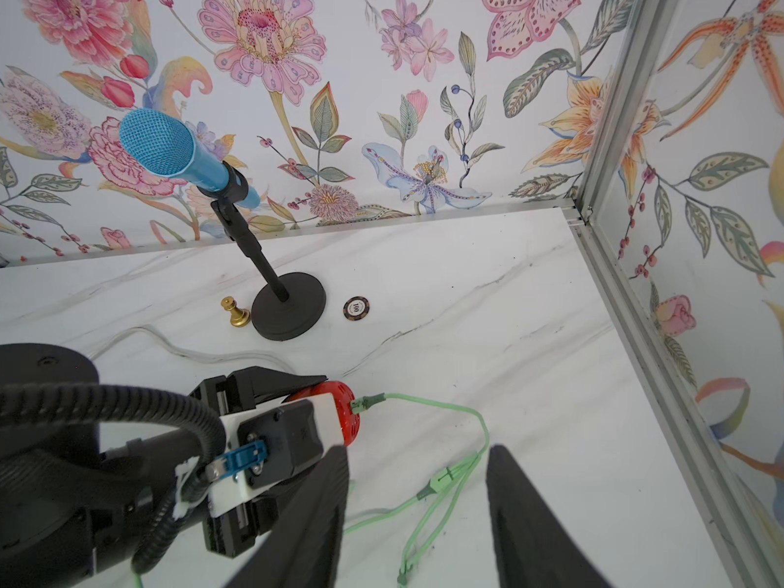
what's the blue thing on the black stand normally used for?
picking up voice or sound

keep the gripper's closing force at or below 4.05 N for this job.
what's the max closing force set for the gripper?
the gripper's closing force is capped at 4.05 N.

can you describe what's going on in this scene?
a black robot arm with a gripper is reaching in from the left over a white marble-look table, holding a round red object, with a green cable nearby. a blue microphone on a black stand, a small brass-coloured piece and a round chip sit further back. the walls behind and to the right are covered in colourful floral patterns.

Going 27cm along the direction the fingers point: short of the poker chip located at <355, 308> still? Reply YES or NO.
YES

